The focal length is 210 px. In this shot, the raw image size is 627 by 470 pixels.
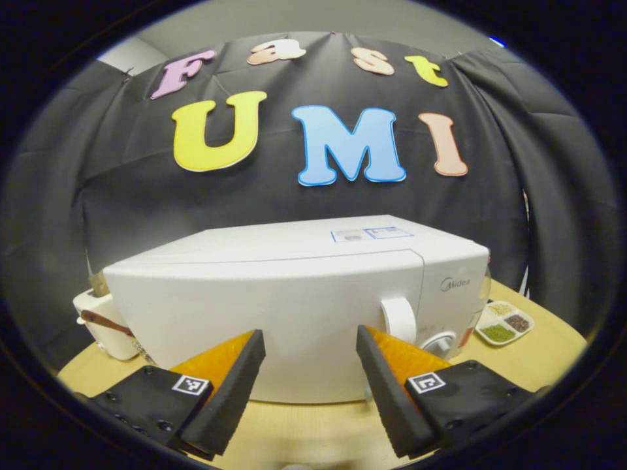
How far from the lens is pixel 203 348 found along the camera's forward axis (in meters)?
0.162

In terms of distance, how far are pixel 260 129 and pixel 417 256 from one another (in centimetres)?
63.4

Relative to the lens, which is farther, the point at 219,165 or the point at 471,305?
the point at 219,165

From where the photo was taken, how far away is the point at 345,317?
0.152m

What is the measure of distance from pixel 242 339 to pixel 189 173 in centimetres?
61.8

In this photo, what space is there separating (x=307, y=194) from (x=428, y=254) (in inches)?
19.39

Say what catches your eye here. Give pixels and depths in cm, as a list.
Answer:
- white microwave oven [296, 307]: 14.9 cm

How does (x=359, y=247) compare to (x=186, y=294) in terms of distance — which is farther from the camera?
(x=359, y=247)

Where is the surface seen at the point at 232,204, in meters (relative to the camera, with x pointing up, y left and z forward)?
(0.103, 0.240, 0.578)

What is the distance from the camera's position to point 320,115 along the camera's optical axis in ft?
1.912

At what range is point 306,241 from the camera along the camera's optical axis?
0.232m

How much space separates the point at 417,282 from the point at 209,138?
2.318 feet

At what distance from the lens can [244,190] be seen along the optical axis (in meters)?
0.581

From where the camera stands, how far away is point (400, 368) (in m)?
0.081

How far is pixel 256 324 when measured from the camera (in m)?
0.153

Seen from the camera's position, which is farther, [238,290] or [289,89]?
[289,89]

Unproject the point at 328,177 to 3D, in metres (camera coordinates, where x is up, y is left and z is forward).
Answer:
(0.196, -0.047, 0.607)

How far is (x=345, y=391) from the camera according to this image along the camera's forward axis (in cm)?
17.8
